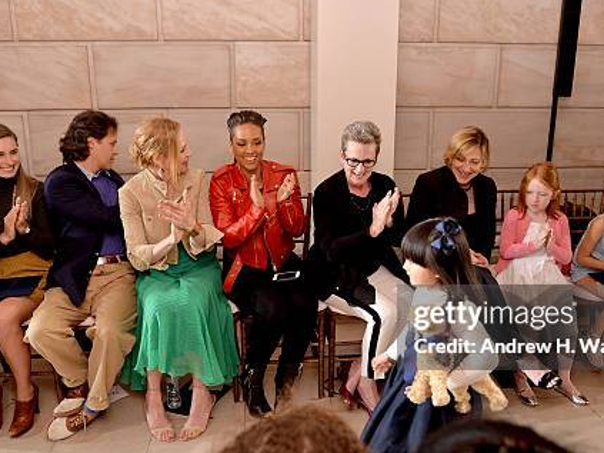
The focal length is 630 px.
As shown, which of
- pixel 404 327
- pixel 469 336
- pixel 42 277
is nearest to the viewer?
pixel 469 336

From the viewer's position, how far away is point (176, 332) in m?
2.95

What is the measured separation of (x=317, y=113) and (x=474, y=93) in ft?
3.77

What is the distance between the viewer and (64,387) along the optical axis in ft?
10.5

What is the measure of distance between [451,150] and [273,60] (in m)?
1.31

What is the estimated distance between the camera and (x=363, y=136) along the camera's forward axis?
3.12 m

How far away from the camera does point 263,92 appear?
400 centimetres

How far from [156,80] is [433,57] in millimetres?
1758

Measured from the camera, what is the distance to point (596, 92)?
433 centimetres

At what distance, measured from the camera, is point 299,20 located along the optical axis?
154 inches

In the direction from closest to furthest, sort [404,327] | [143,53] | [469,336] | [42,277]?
[469,336] < [404,327] < [42,277] < [143,53]

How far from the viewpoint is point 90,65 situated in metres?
3.87

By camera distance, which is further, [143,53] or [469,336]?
[143,53]

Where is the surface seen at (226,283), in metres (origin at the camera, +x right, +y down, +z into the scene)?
(-0.38, 0.28, 3.17)

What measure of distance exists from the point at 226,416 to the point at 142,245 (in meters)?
0.93

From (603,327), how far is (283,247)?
1.75 m

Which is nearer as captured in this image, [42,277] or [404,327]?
[404,327]

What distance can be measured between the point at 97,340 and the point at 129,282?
0.35 metres

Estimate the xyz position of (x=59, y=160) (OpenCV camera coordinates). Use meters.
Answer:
(-1.53, -0.41, 4.04)

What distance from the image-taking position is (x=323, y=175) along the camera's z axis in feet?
12.8

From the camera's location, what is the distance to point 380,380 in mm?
3259

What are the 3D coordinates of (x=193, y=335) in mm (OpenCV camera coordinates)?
(-507, 507, 2972)

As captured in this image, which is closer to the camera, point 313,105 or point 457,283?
point 457,283
